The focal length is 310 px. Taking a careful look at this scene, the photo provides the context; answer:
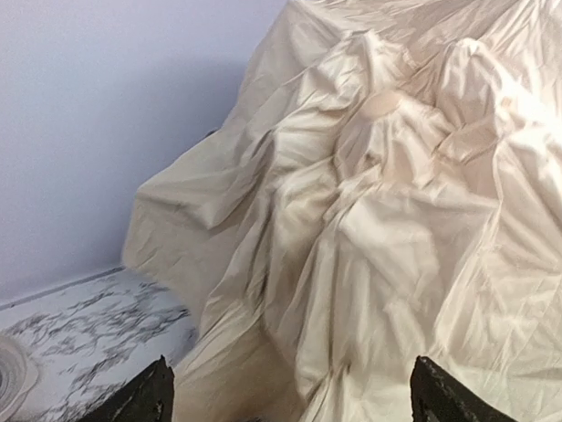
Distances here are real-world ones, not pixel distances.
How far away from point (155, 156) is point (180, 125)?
90 millimetres

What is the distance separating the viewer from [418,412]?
0.260 feet

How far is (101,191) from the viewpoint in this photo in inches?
22.16

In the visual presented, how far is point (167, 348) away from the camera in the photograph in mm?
437

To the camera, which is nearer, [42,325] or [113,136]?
[42,325]

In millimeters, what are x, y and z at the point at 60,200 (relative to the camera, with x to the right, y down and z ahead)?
(-433, -23, 499)

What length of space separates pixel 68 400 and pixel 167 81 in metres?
0.614

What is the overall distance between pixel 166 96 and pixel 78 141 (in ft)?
0.690

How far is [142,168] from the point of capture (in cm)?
62.0

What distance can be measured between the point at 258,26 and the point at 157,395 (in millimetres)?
825

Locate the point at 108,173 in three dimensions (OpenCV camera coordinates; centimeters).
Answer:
(-35.6, -7.9, 56.3)

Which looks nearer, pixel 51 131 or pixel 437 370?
pixel 437 370

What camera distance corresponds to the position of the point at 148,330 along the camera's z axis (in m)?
0.467

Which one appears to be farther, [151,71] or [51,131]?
[151,71]

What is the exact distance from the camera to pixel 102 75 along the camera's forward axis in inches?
19.13

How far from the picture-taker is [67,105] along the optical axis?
45.6 centimetres

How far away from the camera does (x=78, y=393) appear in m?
0.319
